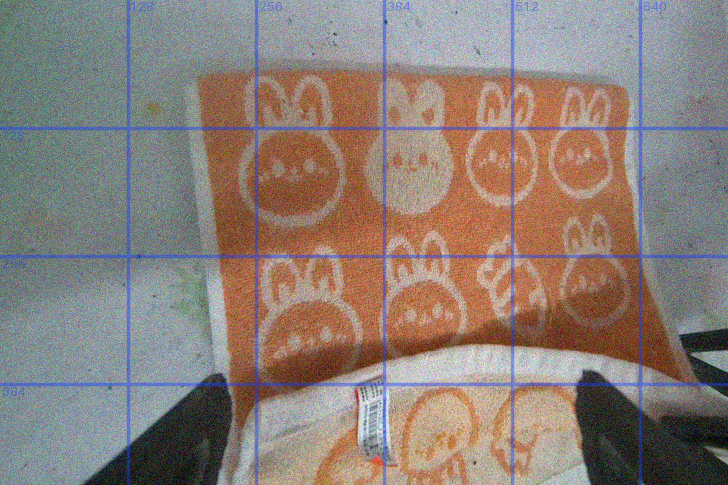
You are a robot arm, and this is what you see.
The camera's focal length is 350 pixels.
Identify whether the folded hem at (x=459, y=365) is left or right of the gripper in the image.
right
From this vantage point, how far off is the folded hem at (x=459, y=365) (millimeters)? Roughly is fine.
187 mm
